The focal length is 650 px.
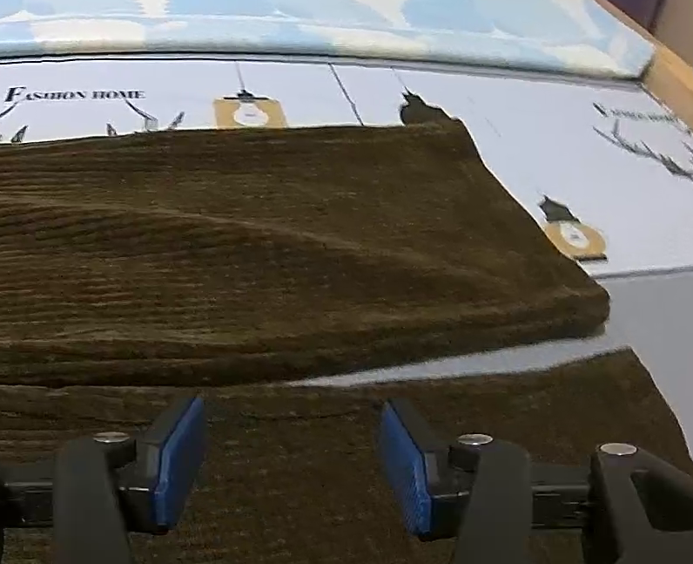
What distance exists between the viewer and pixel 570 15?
848mm

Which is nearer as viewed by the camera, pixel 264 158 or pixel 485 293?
pixel 485 293

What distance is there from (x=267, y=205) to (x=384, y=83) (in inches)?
10.31

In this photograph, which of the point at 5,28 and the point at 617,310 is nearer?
the point at 617,310

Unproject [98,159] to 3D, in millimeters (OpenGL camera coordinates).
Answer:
(-174, 87, -432)

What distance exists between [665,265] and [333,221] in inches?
11.06

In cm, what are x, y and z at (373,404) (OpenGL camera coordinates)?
(1.4, -6.3, -33.2)

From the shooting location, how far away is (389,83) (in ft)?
2.088

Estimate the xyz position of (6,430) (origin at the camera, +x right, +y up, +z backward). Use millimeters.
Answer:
(-160, -72, -273)

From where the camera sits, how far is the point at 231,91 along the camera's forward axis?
22.35 inches

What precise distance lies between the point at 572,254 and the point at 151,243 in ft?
1.008

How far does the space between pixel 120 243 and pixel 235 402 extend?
0.425 ft

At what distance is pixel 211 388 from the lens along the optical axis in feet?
1.041

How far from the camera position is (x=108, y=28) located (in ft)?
1.994

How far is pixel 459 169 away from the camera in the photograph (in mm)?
511

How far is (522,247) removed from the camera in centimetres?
45.3

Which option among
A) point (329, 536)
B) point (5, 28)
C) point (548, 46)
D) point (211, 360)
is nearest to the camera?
point (329, 536)

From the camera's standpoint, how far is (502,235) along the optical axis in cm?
45.8

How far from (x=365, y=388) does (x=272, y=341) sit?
0.179 ft

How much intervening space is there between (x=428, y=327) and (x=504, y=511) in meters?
0.298

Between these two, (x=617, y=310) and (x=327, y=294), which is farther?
(x=617, y=310)

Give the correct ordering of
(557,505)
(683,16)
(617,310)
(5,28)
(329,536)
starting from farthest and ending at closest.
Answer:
(683,16)
(5,28)
(617,310)
(329,536)
(557,505)

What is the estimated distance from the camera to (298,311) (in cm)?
36.9
